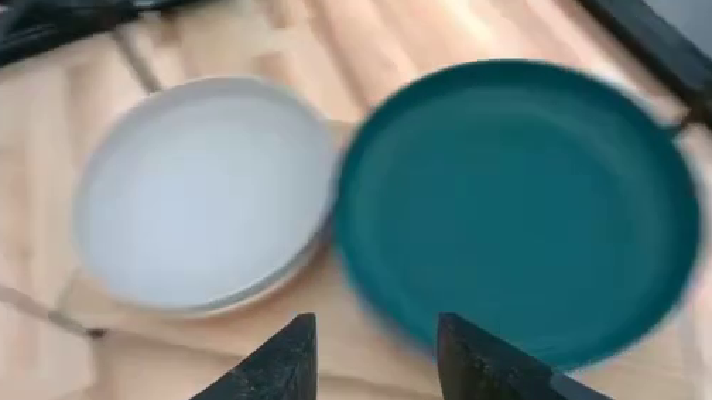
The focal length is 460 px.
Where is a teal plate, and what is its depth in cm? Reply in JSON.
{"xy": [520, 207], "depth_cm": 27.5}
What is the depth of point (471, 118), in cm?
29.4
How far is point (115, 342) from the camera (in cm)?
35.2
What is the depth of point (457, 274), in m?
0.268
